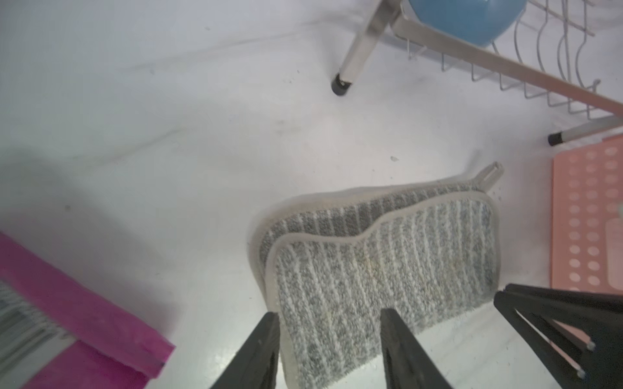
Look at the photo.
To put the fabric at (420,265) at the image centre by sliding the object itself, should it move left or right? -> Left
If the gripper is at the image centre, which way, right or left, must it move in the image to reach the fabric at (420,265)? -> Right
